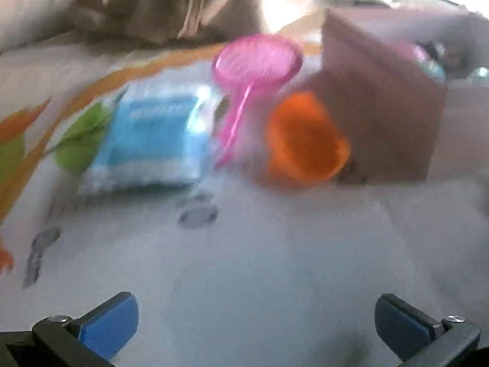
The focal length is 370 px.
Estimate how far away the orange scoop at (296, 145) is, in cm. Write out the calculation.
Real size ≈ 5.1 cm
Opposite edges: (269, 165), (332, 121)
Apparent size = √((332 − 269)² + (165 − 121)²) = 77 px
Depth = focal length × real size / apparent size = 370 × 5.1 / 77 = 24.5 cm
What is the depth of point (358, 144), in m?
0.262
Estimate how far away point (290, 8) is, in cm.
63.9
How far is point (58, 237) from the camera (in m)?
0.211
